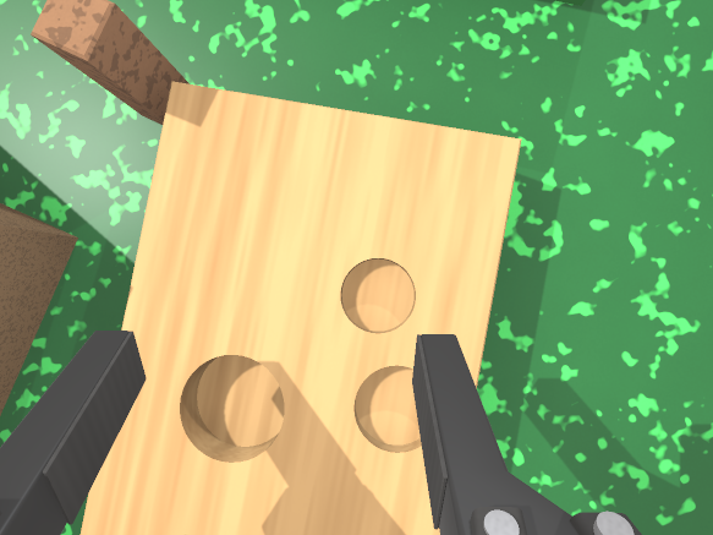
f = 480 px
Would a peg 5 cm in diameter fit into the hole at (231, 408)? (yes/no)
no

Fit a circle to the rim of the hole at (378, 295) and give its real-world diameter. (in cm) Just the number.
2

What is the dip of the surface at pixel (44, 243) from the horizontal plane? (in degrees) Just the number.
90

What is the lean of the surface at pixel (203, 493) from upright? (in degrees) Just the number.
90

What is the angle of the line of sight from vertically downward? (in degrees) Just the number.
3

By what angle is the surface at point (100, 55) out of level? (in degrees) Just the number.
90

